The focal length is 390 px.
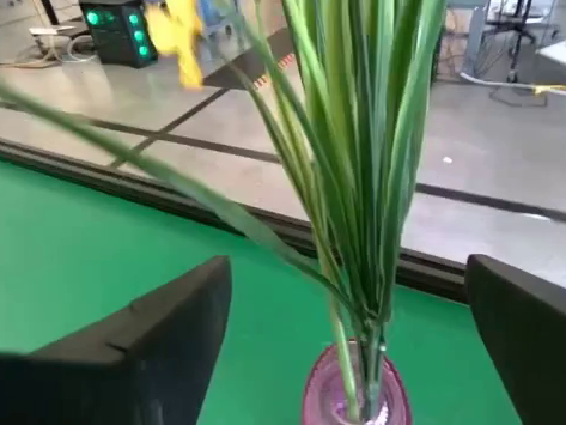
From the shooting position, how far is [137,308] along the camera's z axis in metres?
0.07

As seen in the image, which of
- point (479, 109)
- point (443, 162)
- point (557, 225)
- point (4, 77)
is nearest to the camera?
point (557, 225)

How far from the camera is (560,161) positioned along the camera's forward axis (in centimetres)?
177.4

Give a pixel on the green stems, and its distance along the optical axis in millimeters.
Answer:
[365,176], 97 millimeters

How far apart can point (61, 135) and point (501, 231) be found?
246.2 cm

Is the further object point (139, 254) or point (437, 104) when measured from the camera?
point (437, 104)

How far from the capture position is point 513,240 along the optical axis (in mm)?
1430

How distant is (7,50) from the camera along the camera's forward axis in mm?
3746

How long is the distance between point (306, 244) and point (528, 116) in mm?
2360

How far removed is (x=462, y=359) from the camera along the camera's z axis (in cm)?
23.1

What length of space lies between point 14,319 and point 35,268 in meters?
0.05

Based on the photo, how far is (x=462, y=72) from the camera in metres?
2.61

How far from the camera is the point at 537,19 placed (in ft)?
9.88

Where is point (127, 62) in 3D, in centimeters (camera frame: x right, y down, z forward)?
(-128.6, -124.7, 328.8)

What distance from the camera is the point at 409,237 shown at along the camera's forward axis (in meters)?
1.51

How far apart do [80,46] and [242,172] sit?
8.867 feet

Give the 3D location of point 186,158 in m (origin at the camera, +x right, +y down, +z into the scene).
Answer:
(-0.504, -0.284, 2.073)

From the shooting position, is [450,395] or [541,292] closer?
[541,292]
